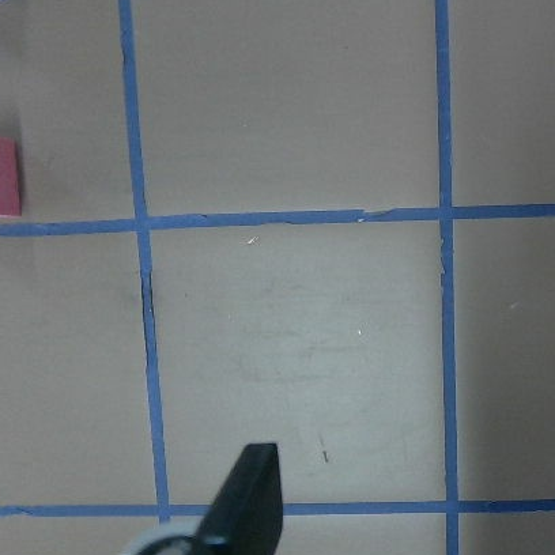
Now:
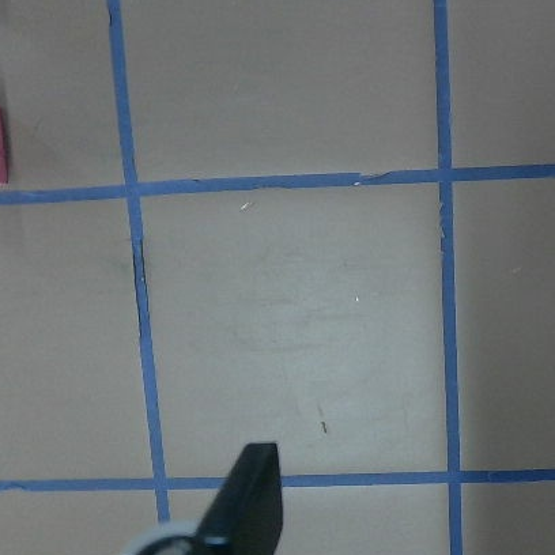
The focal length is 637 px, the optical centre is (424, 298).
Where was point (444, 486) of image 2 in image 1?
[442, 516]
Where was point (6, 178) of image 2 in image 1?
[19, 211]
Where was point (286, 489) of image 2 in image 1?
[286, 514]
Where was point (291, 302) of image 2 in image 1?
[295, 334]
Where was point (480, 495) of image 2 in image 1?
[478, 525]
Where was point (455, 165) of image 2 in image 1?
[455, 203]
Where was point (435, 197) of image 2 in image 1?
[436, 235]
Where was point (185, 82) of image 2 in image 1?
[196, 121]
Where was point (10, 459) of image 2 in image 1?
[15, 484]
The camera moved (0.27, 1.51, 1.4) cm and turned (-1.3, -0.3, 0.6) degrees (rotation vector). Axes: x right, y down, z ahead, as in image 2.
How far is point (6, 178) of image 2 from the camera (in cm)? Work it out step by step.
Same point in image 1: (19, 211)
Lens distortion: small
Corrected for the turn = (19, 211) rotated by (1.3, 0.3, -0.6) degrees = (21, 201)
Disparity in y = 201 − 178 = 23 px
Pixels from centre = 201 − 298 = -97 px
Depth = (focal length × move down − pixels from centre × move ahead) ÷ disparity = (637 × 1.51 − (-97) × 1.4) ÷ 23 = (961.87 − (-135.8)) ÷ 23 = 1097.67 ÷ 23 = 47.7 cm
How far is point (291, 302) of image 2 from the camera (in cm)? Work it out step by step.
Same point in image 1: (295, 334)
Lens distortion: small
Corrected for the turn = (295, 334) rotated by (1.3, 0.3, -0.6) degrees = (299, 321)
Disparity in y = 321 − 302 = 19 px
Pixels from centre = 321 − 298 = 23 px
Depth = (focal length × move down − pixels from centre × move ahead) ÷ disparity = (637 × 1.51 − 23 × 1.4) ÷ 19 = (961.87 − 32.2) ÷ 19 = 929.67 ÷ 19 = 48.9 cm
